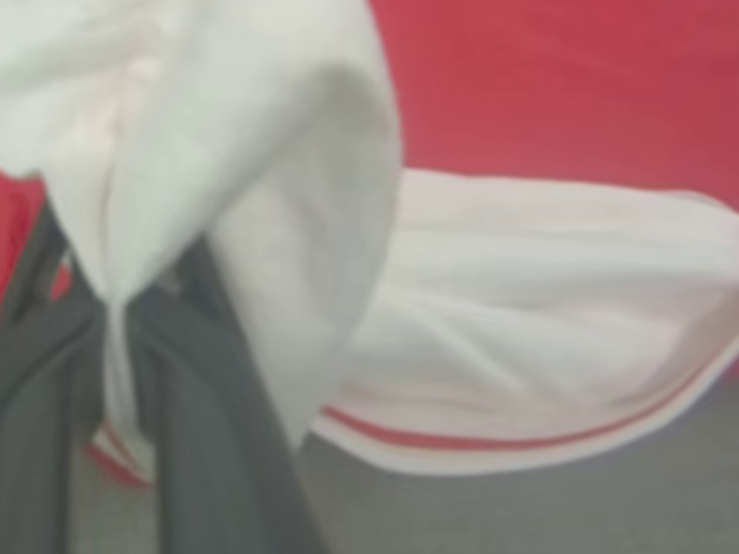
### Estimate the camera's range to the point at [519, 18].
~27.3 cm

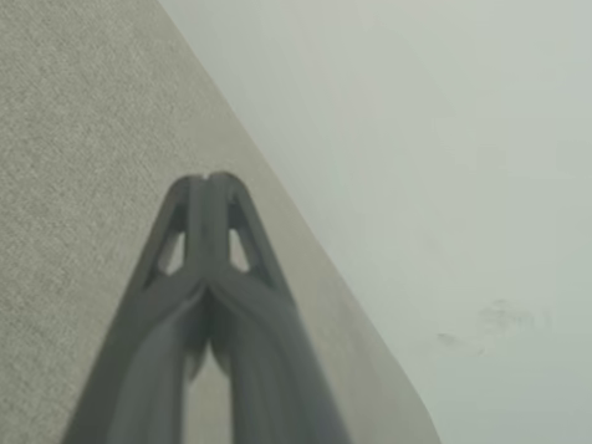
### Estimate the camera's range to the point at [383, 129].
~72.8 cm

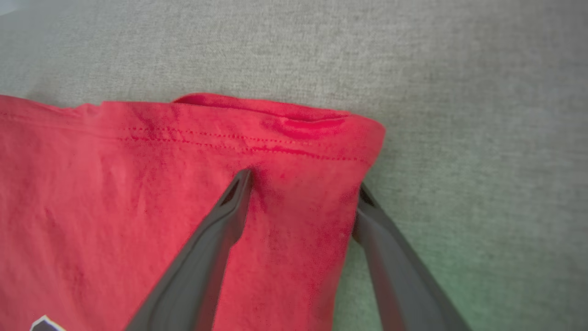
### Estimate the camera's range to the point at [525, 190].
~7.7 cm

